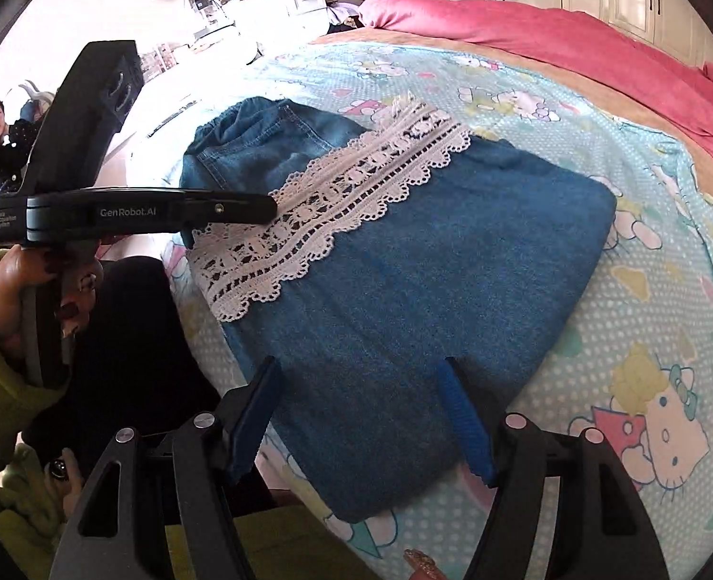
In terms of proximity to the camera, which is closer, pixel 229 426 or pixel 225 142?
pixel 229 426

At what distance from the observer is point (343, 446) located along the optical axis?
0.343ft

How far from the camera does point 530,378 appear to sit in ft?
0.353

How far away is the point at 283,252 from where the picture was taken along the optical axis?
0.159m

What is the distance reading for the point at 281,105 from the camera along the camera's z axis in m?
0.234

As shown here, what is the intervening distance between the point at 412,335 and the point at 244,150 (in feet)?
0.703

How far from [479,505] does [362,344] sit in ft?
0.291

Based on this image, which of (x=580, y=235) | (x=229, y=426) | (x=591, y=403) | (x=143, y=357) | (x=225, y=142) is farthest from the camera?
(x=225, y=142)

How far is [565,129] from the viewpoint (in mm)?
220

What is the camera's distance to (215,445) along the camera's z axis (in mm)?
66

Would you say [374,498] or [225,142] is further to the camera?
[225,142]

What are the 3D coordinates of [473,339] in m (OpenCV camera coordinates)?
(0.050, 0.021, 0.116)

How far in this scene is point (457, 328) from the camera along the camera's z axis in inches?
4.74

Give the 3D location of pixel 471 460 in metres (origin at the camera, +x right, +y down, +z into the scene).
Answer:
(0.034, 0.051, 0.071)

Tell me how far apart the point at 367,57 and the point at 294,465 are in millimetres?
620

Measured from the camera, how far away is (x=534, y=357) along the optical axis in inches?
4.23

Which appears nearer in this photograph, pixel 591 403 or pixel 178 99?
pixel 591 403

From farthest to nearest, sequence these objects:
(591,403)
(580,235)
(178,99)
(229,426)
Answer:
(178,99) > (580,235) > (591,403) > (229,426)

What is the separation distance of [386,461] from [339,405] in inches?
1.19

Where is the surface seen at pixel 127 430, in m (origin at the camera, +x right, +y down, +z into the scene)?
(-0.071, 0.043, 0.061)

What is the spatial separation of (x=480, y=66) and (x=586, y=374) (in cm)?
49.4

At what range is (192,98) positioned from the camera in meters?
0.574

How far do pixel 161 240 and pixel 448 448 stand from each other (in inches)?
11.61
